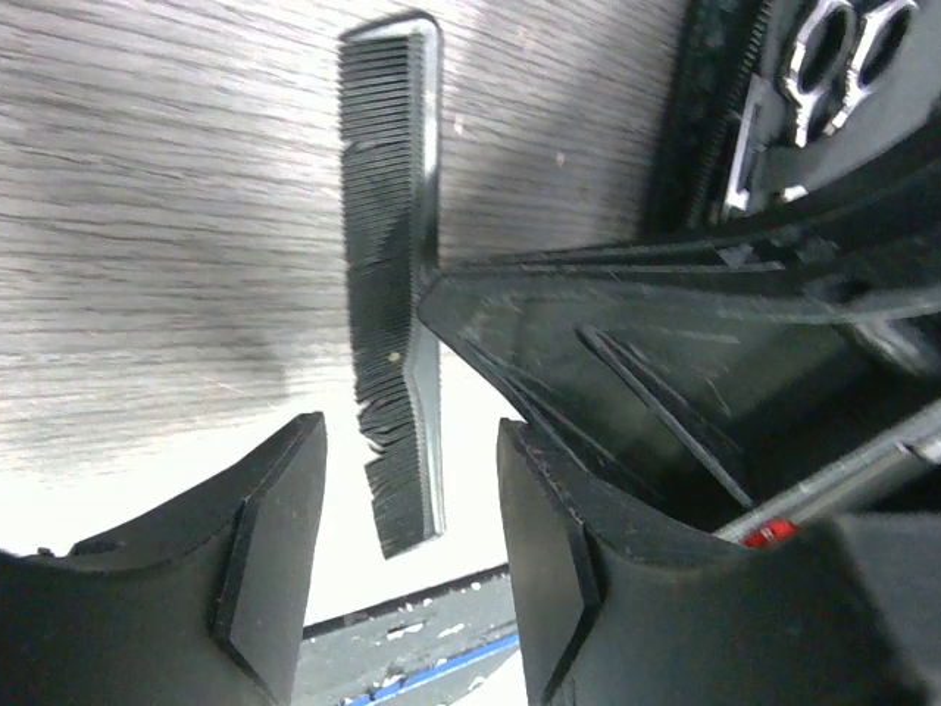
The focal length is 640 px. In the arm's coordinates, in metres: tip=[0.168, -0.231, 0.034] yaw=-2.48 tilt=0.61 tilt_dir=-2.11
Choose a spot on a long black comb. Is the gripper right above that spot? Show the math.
Long black comb: at (391, 50)
Going straight down, the gripper lands at: (356, 376)
Error right in the picture ≈ 0.012 m
Error up in the picture ≈ 0.078 m
Picture right, in the arm's axes = (cos(yaw), sin(yaw)) = (cos(-2.48), sin(-2.48)) = (-0.789, -0.614)
Picture up, in the arm's axes = (-sin(yaw), cos(yaw)) = (0.614, -0.789)
Move = error right · picture right + error up · picture up = 0.012 · (-0.789, -0.614) + 0.078 · (0.614, -0.789) = (0.038, -0.069) m
Goal = tip + move = (0.168, -0.231) + (0.038, -0.069) = (0.206, -0.300) m
Length of the move = √(0.038² + (-0.069)²) = 0.079 m
Lined up (within 0.02 m)? 0.079 ≥ 0.02, so no
